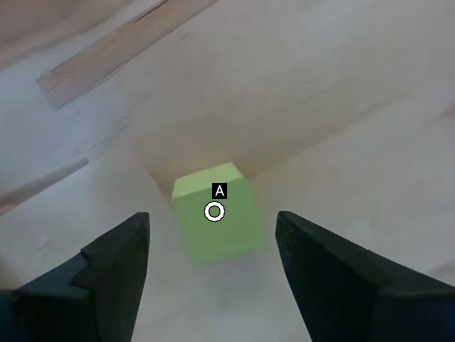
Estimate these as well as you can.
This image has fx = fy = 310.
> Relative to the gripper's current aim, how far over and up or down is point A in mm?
Left 0 mm and up 2 mm
